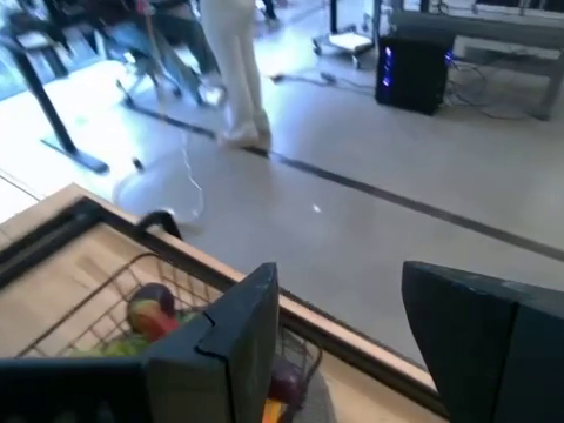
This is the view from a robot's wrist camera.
### How do point (230, 22) and the basket located at (148, 310) compare, which is closer to the camera?
The basket located at (148, 310)

### Give me the difference in range between point (209, 282) and point (545, 349), the first being farther.
Approximately 0.58 meters

### What distance is there between point (209, 282) and the basket located at (148, 310)?
Approximately 0.19 meters

### what's the real distance point (230, 22) to point (212, 60)
Approximately 1.19 meters

